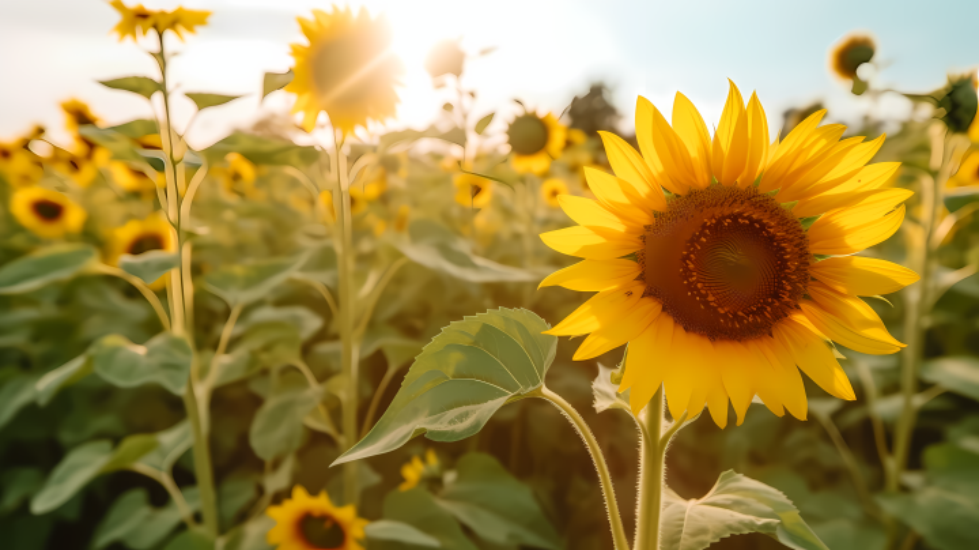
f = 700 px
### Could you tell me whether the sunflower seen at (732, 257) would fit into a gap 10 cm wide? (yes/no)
No.

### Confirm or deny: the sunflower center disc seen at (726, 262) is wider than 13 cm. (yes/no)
No.

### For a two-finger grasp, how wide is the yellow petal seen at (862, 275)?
Around 1.9 cm.

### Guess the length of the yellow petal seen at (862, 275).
Around 5.4 cm.

